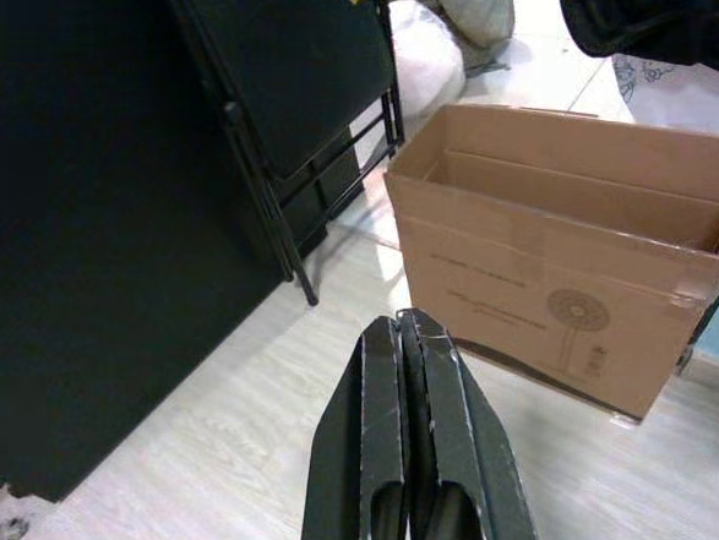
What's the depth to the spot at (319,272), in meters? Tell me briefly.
It's 1.140 m away.
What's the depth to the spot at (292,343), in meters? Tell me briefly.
It's 1.038 m away.
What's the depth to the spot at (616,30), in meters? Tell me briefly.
It's 0.779 m away.
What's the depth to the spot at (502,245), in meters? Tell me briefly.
It's 0.668 m away.
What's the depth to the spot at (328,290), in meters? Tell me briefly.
It's 1.105 m away.
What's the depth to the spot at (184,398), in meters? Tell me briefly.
It's 1.003 m away.
